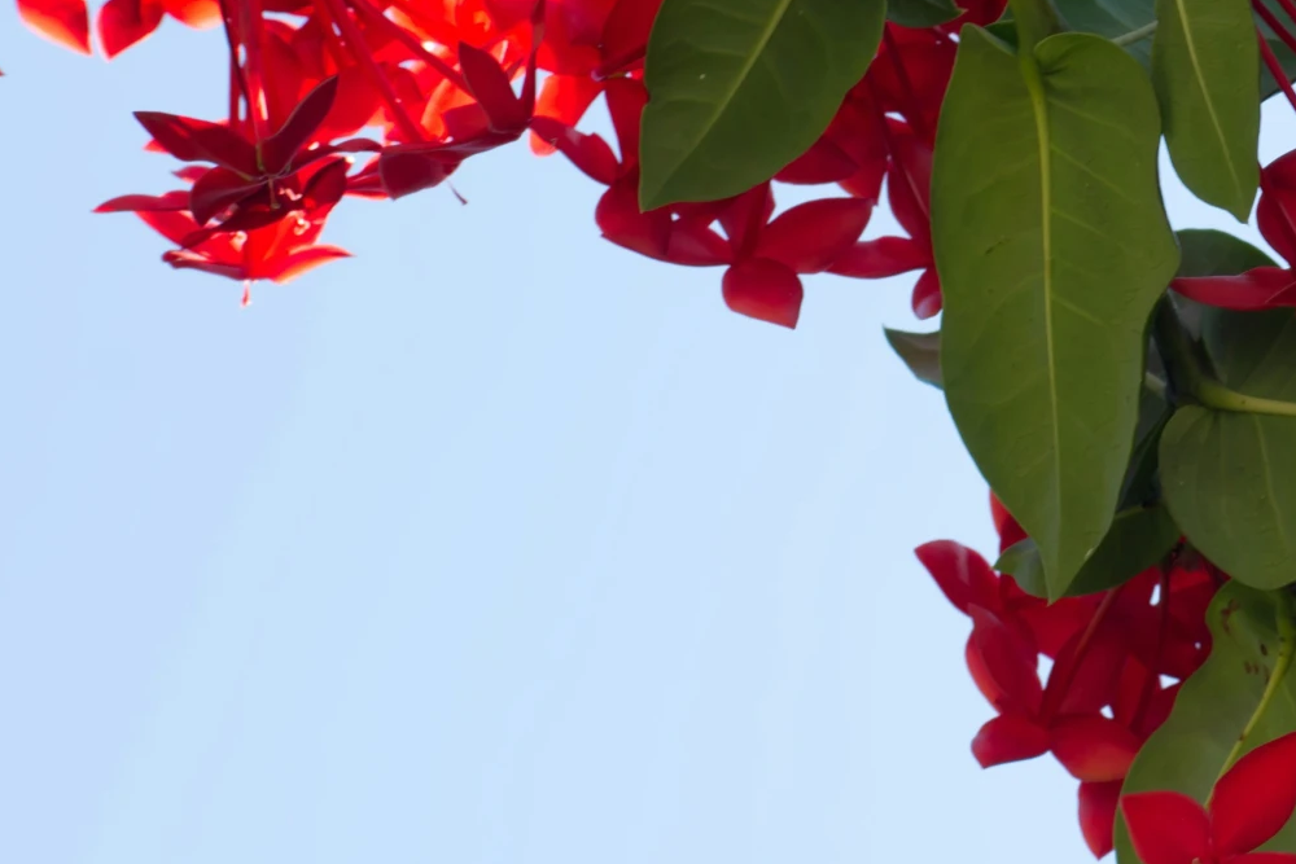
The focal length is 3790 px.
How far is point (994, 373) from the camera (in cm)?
47.5
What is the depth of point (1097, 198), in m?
0.475
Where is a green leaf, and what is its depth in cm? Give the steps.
Position in the image: (1049, 277)
Endpoints: (1049, 40), (1060, 593)
Apparent span = sqrt((1060 - 1049)^2 + (593 - 40)^2) = 553 px
Actual span ≈ 6.9 cm
Depth = focal length * actual span / apparent span = 3790 * 6.9 / 553 = 47.3 cm
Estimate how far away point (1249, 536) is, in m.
0.490
